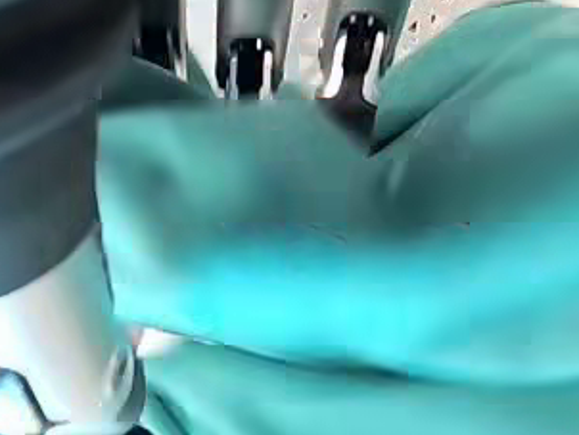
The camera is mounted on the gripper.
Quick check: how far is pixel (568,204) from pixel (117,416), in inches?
3.4 in.
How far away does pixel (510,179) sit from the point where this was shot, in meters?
0.111 m.
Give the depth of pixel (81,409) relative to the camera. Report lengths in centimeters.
9.2 cm.
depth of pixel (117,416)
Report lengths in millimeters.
98 mm.
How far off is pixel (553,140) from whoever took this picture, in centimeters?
11.2 cm.
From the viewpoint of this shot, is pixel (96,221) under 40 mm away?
No.
